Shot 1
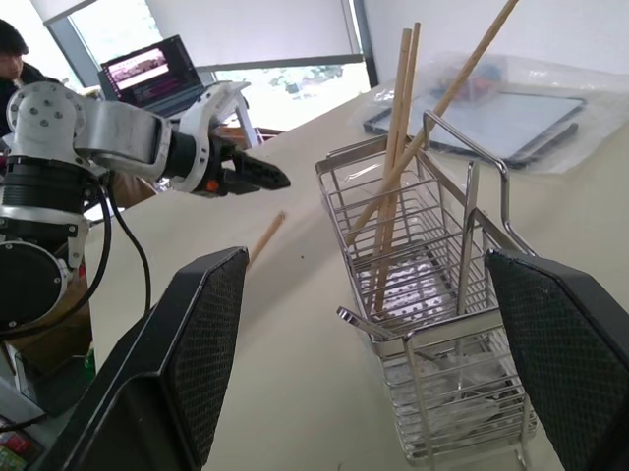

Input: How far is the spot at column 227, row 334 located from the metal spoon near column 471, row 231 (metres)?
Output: 0.170m.
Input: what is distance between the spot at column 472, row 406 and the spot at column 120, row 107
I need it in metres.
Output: 0.331m.
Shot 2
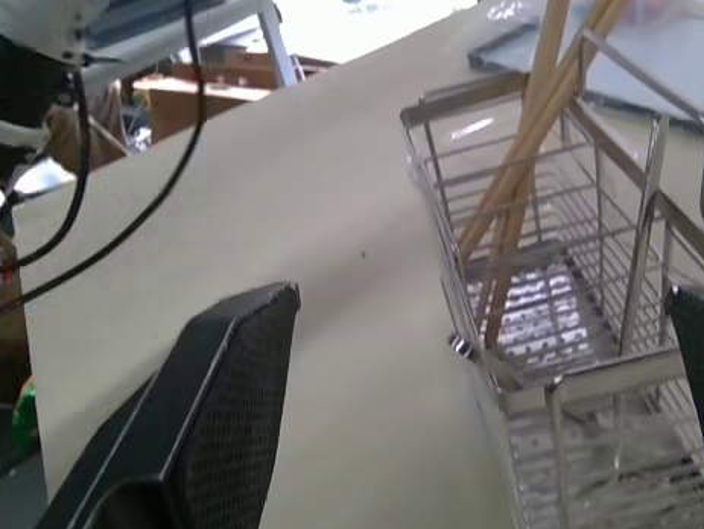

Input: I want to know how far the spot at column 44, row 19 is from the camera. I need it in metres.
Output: 0.291m.
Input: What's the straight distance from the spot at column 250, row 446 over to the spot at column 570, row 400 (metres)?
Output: 0.113m.
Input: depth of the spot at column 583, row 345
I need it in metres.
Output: 0.328m.
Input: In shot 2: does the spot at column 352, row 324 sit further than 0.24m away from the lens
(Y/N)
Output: Y.
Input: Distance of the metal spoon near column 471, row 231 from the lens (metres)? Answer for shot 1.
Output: 0.212m.
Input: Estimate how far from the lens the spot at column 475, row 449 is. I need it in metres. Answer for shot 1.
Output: 0.239m.
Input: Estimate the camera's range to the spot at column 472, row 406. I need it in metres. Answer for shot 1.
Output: 0.215m.
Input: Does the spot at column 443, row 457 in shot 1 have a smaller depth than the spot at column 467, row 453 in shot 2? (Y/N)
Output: Y.
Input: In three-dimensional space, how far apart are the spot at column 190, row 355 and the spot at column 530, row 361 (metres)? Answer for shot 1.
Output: 0.068m.
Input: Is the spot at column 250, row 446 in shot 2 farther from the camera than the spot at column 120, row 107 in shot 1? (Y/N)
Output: N.
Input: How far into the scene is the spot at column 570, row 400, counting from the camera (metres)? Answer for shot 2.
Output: 0.160m.
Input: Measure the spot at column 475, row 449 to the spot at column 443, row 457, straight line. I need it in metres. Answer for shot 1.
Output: 0.021m.
